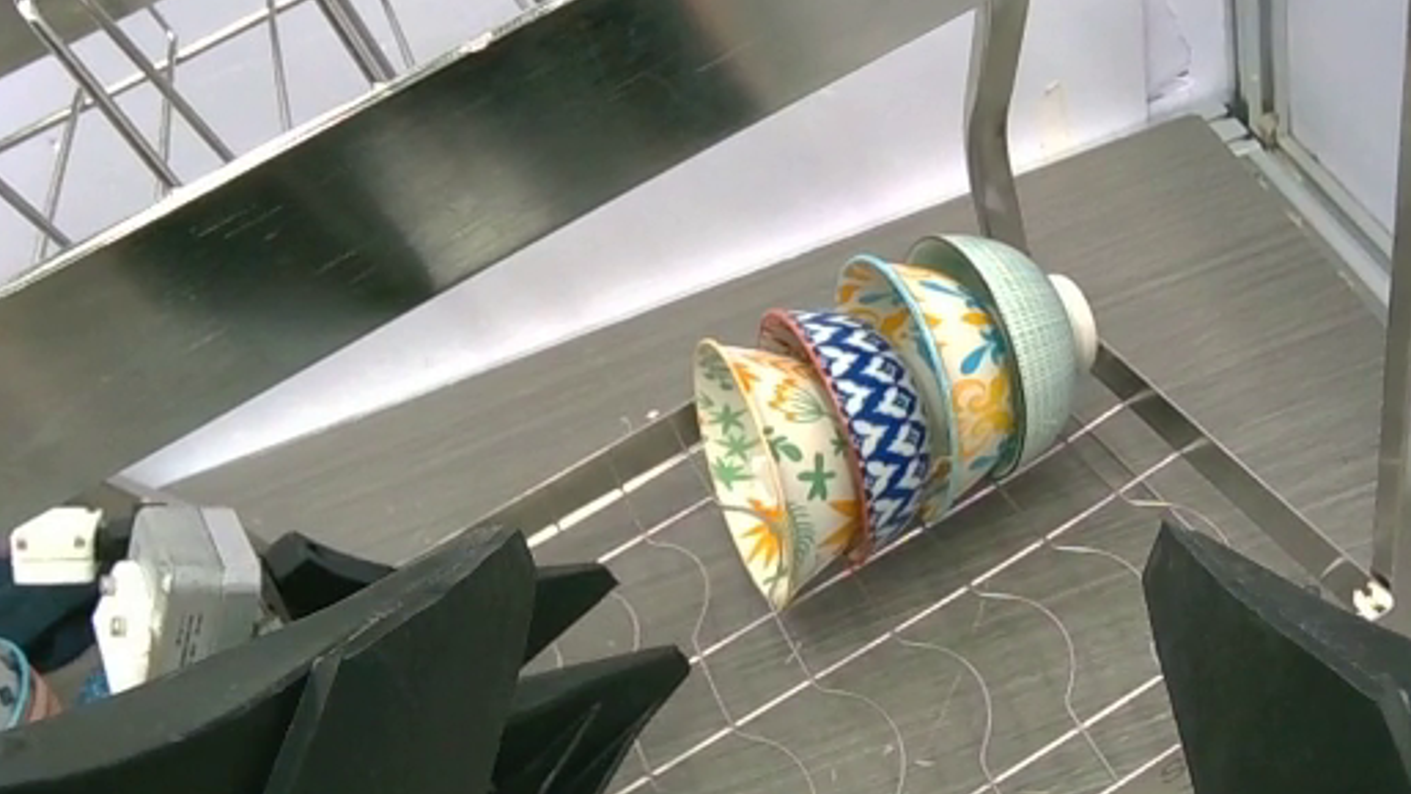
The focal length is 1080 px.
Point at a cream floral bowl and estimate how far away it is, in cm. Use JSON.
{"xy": [770, 432], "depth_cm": 43.1}
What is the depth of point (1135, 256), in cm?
62.8
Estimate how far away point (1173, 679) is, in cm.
14.2
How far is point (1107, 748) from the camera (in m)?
0.43
